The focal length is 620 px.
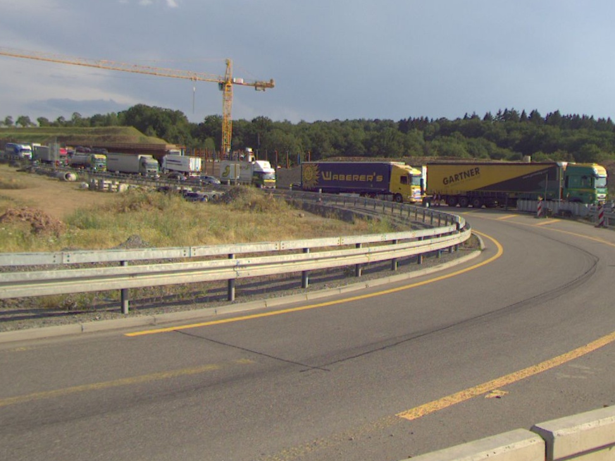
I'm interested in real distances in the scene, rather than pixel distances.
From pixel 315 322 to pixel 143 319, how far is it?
233cm

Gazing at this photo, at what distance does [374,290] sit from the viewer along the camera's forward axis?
11.3 meters

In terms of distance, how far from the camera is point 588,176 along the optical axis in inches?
1918

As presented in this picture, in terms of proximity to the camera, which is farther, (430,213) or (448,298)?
(430,213)

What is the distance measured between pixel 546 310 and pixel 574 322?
1026 mm

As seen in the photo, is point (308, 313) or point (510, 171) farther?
point (510, 171)

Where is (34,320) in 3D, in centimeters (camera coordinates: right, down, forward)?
(-344, 109, 793)

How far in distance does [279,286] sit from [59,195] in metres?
57.5

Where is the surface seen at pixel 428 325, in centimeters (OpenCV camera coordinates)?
(155, 117, 795)

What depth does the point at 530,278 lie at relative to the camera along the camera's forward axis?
517 inches

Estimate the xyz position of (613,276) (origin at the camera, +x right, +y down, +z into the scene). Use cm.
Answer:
(667, 96, 1351)

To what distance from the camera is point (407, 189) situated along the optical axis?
62.4 metres

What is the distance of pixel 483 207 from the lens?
5022 centimetres

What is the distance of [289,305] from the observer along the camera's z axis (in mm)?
9673

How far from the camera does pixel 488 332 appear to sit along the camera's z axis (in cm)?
768

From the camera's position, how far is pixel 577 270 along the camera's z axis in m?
14.8

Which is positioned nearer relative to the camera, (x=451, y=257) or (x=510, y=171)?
(x=451, y=257)

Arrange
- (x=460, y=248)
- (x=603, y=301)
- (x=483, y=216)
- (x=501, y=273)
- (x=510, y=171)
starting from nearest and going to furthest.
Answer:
(x=603, y=301)
(x=501, y=273)
(x=460, y=248)
(x=483, y=216)
(x=510, y=171)

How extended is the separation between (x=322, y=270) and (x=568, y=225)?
2263 centimetres

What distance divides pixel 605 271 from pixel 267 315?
366 inches

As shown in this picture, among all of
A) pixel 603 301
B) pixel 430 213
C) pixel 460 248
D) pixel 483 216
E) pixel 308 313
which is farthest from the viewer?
pixel 430 213

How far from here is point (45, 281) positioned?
8.17 metres

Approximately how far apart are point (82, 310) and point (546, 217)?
36441 millimetres
